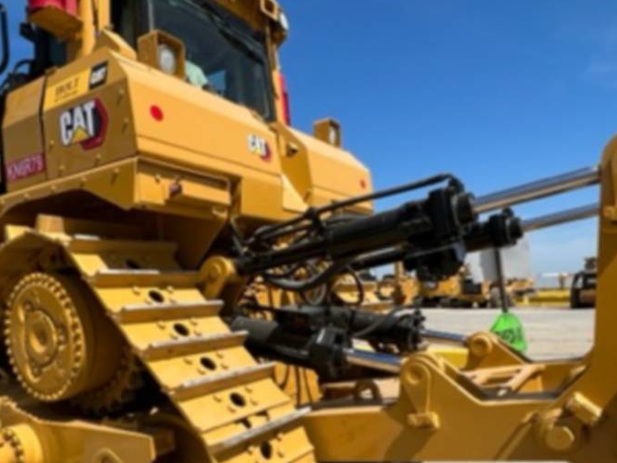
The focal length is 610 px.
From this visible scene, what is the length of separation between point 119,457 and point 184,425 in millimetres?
317

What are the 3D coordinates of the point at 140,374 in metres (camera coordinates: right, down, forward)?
(-0.84, 0.72, 2.94)

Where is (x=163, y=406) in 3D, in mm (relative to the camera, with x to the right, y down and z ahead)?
(-715, 868, 2898)

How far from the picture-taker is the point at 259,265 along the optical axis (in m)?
3.23

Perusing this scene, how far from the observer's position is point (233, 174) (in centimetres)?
334

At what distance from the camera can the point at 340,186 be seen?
15.3 ft

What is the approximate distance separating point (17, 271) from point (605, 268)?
276 centimetres

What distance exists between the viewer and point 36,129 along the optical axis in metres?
3.32

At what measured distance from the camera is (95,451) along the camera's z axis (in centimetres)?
269

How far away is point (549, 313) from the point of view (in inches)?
1030

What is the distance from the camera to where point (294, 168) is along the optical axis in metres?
4.41

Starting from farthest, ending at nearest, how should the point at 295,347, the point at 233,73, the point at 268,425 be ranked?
the point at 233,73 → the point at 295,347 → the point at 268,425

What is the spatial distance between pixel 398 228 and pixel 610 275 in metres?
0.91

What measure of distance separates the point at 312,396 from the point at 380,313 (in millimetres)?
772

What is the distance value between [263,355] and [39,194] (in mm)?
1489

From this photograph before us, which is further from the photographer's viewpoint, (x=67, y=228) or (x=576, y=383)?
(x=67, y=228)

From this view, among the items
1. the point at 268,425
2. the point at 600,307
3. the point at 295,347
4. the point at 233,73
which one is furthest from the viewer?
the point at 233,73

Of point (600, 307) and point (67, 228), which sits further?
point (67, 228)

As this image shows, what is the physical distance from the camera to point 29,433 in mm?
2883

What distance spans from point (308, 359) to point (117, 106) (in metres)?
1.56

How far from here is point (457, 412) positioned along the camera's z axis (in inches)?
99.2

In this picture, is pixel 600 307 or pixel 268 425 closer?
pixel 600 307

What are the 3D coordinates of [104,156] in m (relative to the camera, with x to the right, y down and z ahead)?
(-0.97, -0.34, 2.97)
